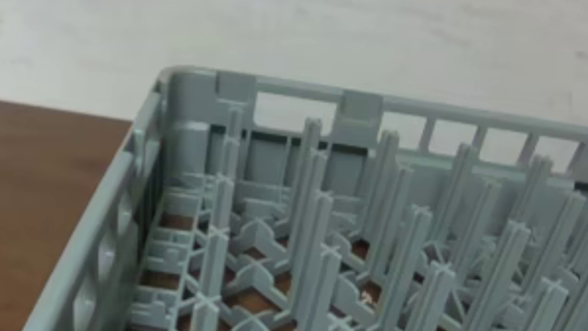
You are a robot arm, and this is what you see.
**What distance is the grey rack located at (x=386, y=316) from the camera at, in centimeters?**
Roughly 37.8 cm from the viewpoint.

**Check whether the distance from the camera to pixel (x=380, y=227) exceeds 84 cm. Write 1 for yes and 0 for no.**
0

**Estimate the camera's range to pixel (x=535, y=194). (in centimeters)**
Approximately 47.6 cm.

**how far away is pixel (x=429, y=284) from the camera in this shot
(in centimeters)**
Looks like 30.6 cm.

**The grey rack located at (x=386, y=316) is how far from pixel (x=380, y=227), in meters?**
Around 0.090 m, point to point.

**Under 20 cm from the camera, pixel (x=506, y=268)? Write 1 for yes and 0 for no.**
0

